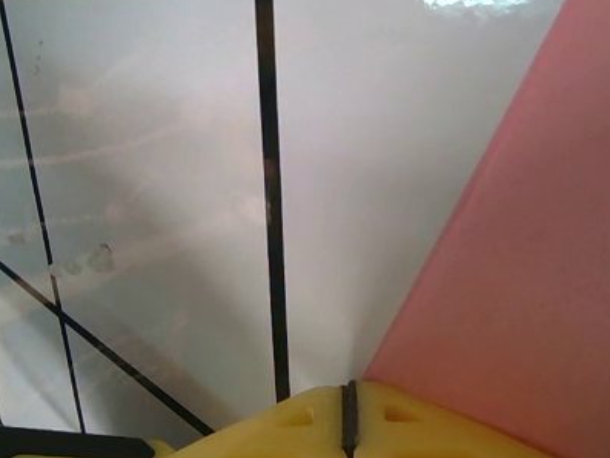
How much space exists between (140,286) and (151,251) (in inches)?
0.52

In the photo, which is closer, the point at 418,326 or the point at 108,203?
the point at 418,326

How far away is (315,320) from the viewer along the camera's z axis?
9.9cm

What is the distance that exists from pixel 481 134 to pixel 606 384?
3.0 cm

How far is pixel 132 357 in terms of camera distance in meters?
0.158

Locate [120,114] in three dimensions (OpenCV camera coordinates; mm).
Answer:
(-38, -24, 125)

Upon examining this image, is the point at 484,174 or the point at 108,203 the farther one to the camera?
the point at 108,203

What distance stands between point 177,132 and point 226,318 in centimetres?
3.7

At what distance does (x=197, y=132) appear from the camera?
4.21 inches

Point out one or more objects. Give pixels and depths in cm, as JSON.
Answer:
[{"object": "table", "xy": [123, 128], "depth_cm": 12.6}]

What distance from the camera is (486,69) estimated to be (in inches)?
2.52

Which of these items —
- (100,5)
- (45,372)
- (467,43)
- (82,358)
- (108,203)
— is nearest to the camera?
(467,43)

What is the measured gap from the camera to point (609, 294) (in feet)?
0.197

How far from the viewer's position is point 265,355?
113mm

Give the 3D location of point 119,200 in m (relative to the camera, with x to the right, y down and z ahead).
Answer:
(-0.041, -0.006, 0.137)

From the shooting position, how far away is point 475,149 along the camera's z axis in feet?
0.223

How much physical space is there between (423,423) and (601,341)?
0.083 feet

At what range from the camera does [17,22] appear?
0.148 m
